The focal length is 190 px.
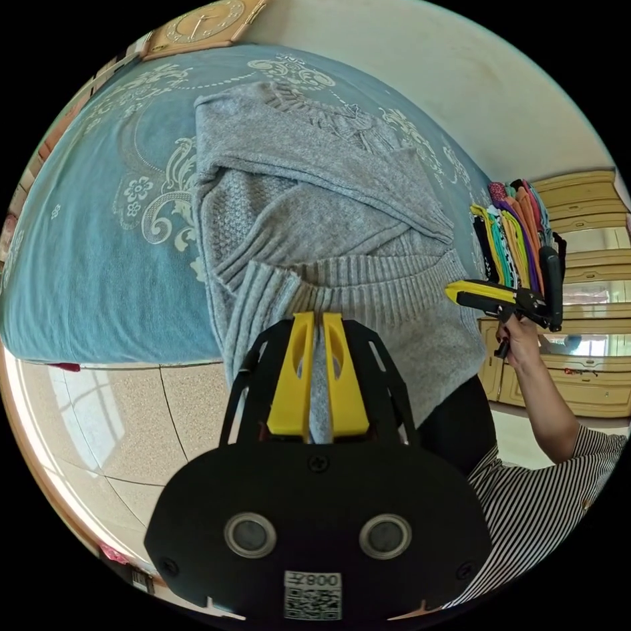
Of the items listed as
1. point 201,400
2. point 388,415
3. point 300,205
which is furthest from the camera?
point 201,400

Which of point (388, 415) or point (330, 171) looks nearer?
point (388, 415)

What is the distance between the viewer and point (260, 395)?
0.07m

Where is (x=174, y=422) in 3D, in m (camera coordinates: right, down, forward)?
(-0.433, 0.323, 0.416)

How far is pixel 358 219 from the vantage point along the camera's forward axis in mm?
170

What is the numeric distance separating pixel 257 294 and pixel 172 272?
0.07 m

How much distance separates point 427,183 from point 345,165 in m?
0.19

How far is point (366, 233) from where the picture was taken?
172 mm

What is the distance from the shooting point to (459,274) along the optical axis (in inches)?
9.51

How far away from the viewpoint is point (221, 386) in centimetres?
48.6

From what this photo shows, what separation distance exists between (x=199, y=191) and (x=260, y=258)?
7.5 centimetres

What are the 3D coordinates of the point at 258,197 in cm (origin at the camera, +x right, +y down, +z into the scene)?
(-4.8, -9.9, 13.5)

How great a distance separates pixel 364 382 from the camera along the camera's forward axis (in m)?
0.08

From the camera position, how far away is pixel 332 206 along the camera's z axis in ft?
0.52

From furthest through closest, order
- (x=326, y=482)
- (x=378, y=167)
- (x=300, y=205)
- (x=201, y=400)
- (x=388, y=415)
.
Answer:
(x=201, y=400) > (x=378, y=167) > (x=300, y=205) > (x=388, y=415) > (x=326, y=482)

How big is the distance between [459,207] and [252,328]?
523 mm

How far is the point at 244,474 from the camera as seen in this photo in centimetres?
4.1

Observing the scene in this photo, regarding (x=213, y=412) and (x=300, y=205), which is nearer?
(x=300, y=205)

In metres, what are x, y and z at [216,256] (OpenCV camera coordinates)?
(-0.070, -0.042, 0.118)

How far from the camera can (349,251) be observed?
16.2cm

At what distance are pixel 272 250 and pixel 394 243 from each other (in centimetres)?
14.6

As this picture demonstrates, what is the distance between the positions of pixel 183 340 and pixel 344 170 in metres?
0.22

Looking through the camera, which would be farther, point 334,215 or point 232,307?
point 334,215
